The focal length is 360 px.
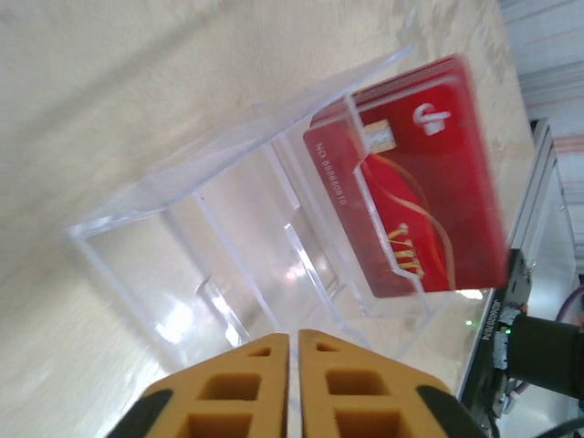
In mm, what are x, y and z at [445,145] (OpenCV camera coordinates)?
(52, -23, 116)

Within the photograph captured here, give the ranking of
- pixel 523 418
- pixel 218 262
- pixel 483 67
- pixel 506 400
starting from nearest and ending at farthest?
pixel 218 262
pixel 483 67
pixel 506 400
pixel 523 418

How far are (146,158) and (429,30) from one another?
236mm

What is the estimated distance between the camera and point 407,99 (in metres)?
0.113

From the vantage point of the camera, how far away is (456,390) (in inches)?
12.16

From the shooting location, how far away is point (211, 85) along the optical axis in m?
0.143

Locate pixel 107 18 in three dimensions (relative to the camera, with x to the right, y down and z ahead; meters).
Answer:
(-0.060, -0.066, 0.117)

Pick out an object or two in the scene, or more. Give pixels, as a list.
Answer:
- clear case (210, 245)

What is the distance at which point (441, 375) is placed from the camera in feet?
0.943

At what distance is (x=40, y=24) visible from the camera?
0.105 metres

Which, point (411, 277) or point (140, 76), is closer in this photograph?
point (140, 76)

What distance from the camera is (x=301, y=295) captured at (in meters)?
0.179

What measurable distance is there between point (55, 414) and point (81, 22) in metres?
0.124

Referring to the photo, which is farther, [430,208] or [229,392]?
[430,208]

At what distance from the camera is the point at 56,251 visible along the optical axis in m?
0.109

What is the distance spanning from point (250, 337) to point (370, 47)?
0.178 metres

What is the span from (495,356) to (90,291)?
357 millimetres

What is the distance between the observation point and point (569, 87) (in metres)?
0.433
